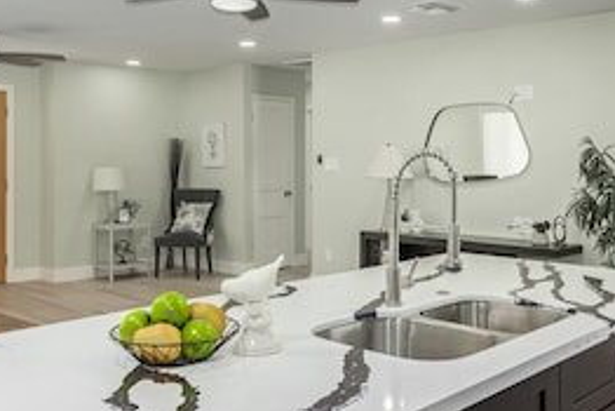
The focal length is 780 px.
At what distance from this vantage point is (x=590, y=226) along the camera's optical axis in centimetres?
492

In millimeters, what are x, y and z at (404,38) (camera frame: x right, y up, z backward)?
(815, 1390, -6365)

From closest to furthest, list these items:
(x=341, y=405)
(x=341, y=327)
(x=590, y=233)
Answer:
(x=341, y=405) < (x=341, y=327) < (x=590, y=233)

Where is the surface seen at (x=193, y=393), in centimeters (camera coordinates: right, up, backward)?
(-21, -34, -148)

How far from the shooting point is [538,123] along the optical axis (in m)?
5.61

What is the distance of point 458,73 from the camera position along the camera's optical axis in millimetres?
6082

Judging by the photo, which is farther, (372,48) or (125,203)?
(125,203)

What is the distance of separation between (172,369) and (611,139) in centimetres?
436

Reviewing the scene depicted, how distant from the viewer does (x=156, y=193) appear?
8.81 meters

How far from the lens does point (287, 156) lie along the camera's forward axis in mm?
8690

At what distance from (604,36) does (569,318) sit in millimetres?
3665

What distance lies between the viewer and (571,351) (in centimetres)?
186

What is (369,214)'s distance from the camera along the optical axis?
695cm

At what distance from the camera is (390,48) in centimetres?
656

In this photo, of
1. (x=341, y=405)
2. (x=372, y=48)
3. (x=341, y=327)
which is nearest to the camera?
(x=341, y=405)

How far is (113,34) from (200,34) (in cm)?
68

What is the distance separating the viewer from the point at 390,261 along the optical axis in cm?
230

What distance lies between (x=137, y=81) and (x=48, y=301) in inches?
108

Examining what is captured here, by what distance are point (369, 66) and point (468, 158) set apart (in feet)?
4.32

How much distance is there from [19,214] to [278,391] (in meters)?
7.10

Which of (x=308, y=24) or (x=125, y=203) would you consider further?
(x=125, y=203)

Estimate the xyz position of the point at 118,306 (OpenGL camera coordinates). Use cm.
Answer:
(-158, -84, -674)

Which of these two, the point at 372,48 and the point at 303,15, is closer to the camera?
the point at 303,15
